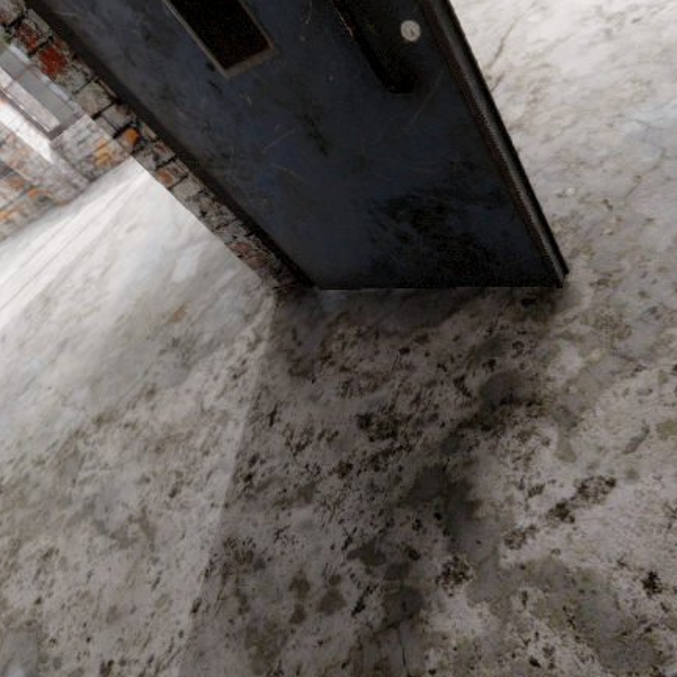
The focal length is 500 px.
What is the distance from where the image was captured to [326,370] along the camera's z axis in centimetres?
213

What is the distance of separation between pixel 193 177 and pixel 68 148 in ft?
19.2

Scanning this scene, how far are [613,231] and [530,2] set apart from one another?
2106 millimetres

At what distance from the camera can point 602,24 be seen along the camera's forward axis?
2.37 meters

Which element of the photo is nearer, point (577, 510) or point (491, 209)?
point (577, 510)

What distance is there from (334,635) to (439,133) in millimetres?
1448

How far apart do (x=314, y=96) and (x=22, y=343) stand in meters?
4.35

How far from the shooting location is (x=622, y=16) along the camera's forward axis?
2.31 meters

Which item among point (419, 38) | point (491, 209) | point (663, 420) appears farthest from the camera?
point (491, 209)

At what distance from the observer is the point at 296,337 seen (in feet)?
7.80

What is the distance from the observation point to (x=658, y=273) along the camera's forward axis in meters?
1.52

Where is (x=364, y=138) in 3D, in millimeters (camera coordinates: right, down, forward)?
(79, -608, 1468)

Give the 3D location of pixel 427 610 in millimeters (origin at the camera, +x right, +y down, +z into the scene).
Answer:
(238, 717, 1397)

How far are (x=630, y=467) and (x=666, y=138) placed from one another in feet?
4.13

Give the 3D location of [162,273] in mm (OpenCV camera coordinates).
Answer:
(-1314, -502, 3750)

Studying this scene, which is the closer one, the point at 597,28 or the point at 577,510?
the point at 577,510

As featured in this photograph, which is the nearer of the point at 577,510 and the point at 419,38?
the point at 419,38

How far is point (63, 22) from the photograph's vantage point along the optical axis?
5.25 feet

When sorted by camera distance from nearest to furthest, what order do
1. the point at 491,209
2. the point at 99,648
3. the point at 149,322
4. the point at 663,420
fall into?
the point at 663,420
the point at 491,209
the point at 99,648
the point at 149,322

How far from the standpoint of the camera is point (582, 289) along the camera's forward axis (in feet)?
5.38

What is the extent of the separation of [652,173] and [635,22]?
108 cm

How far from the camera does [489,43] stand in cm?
291

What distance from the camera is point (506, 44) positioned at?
9.14ft
